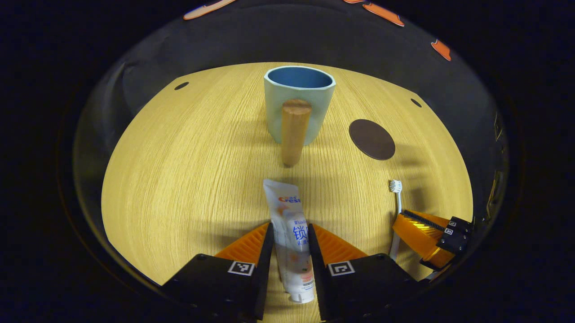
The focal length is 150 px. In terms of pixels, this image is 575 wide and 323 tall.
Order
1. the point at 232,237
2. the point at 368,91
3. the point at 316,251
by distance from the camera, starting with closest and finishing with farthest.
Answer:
the point at 316,251
the point at 232,237
the point at 368,91

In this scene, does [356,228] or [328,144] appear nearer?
[356,228]

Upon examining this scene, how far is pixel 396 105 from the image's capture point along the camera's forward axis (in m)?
0.296

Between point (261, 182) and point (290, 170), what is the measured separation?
0.041 meters

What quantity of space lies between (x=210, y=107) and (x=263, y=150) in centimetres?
17.3

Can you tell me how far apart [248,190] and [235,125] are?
0.127 metres

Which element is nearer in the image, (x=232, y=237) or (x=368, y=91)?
(x=232, y=237)

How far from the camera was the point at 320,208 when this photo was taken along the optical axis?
158 millimetres

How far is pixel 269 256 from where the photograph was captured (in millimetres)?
94

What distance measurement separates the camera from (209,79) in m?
0.328

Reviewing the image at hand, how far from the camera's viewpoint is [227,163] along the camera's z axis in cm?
18.3

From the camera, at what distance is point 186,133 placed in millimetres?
210

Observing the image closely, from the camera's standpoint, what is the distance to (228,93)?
27.3cm

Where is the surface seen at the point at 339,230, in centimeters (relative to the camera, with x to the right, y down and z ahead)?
(6.3, 9.0, 14.5)

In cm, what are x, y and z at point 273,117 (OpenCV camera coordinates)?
(-1.6, -6.4, 16.6)

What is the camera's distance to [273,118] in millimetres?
166

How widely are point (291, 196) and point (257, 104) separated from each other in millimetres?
203

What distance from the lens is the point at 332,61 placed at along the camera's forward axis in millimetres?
380

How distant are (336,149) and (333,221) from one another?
115 mm

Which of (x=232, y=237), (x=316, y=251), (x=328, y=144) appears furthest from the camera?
(x=328, y=144)

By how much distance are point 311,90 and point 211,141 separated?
16.8 centimetres

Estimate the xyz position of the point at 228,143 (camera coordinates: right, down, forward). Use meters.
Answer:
(-0.087, -0.035, 0.199)

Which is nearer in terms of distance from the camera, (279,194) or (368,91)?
(279,194)
